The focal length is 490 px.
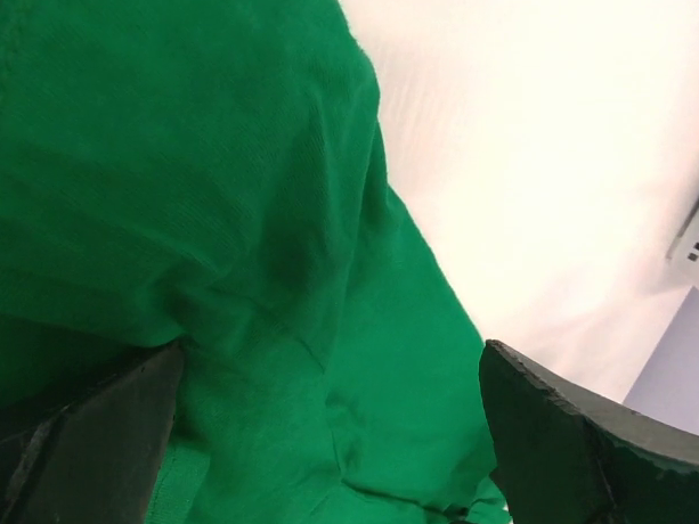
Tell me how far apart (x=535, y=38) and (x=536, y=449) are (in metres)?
0.16

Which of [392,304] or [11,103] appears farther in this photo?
[392,304]

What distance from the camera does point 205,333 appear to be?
0.14 metres

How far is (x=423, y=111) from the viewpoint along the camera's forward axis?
0.558ft

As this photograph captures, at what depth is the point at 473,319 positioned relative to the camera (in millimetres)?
267

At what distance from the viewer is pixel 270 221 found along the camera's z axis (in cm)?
13.1

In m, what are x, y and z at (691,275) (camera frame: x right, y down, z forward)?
(0.311, 0.012, 0.435)

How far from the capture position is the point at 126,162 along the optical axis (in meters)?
0.10

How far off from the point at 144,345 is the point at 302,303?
0.148ft

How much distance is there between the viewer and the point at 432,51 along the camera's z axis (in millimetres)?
160

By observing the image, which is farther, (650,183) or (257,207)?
(650,183)

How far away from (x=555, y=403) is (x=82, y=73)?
4.29 inches

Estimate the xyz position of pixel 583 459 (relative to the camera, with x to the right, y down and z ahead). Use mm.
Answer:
(39, 33, 81)

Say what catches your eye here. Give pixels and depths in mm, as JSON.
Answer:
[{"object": "cloth", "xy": [206, 215], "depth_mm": 116}]

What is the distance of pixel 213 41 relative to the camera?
10.3 cm

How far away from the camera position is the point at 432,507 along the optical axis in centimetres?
31.0

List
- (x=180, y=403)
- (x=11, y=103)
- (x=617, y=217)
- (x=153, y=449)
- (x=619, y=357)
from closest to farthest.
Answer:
(x=11, y=103)
(x=153, y=449)
(x=180, y=403)
(x=617, y=217)
(x=619, y=357)

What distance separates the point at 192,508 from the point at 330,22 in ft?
0.52
